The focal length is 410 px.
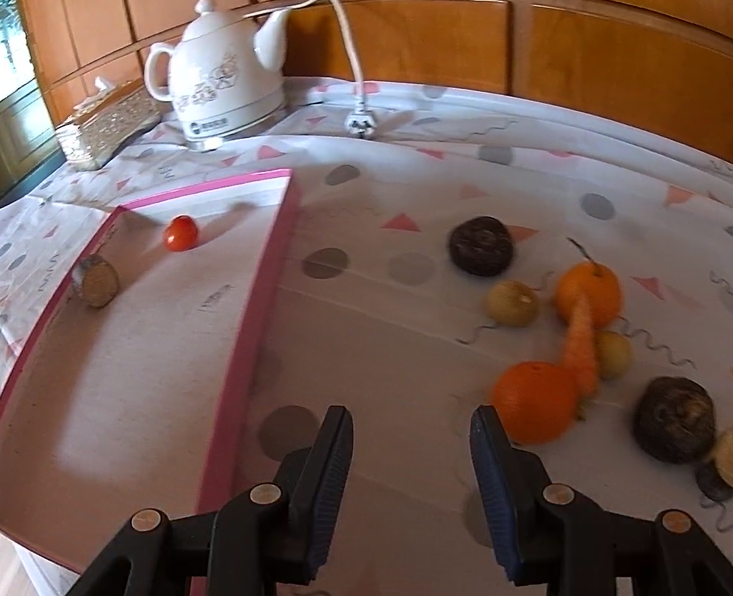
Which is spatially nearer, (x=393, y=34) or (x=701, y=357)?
(x=701, y=357)

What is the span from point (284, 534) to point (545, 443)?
0.140m

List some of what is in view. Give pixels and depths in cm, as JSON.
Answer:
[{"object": "orange", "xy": [534, 402], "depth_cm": 15.2}]

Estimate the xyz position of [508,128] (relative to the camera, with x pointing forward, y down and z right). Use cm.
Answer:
(37.1, -17.4, 14.0)

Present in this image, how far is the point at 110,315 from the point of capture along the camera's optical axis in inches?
10.18

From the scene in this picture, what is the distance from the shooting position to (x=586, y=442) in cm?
16.2

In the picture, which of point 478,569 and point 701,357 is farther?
point 701,357

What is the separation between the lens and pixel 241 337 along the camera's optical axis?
0.192 m

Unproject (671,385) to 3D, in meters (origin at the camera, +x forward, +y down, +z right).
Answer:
(0.151, 0.042, 0.145)

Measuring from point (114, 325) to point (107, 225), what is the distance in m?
0.118

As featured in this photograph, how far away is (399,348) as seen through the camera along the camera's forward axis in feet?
0.698

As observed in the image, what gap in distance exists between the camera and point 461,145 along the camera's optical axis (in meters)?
0.327

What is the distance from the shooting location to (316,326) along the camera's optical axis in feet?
0.749

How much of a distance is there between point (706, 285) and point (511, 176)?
0.179 m

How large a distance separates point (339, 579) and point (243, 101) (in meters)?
0.475

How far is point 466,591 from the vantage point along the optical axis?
0.407 feet

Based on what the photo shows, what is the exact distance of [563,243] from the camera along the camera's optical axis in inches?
10.17
